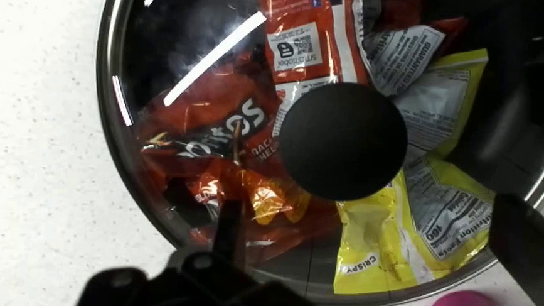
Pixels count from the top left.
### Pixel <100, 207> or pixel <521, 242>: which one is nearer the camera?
Pixel <521, 242>.

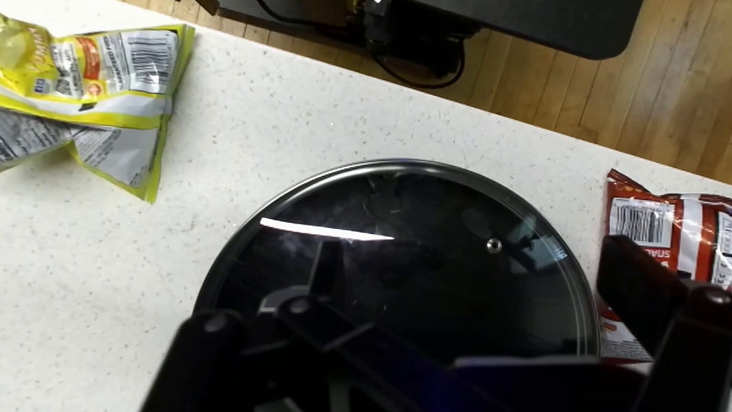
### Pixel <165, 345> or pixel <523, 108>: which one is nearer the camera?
Pixel <165, 345>.

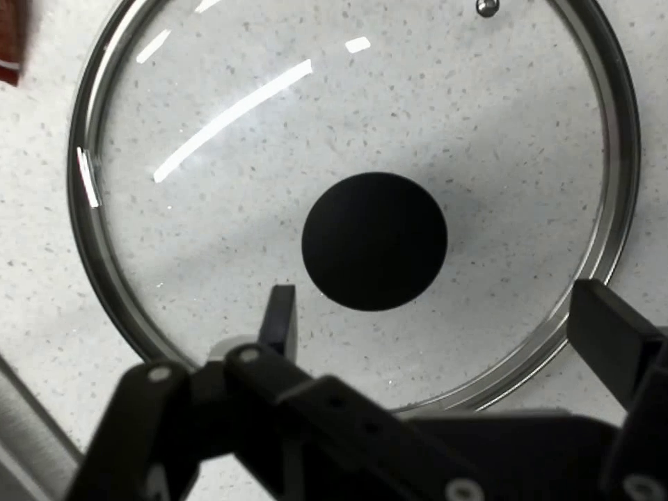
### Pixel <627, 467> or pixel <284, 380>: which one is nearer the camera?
Pixel <627, 467>.

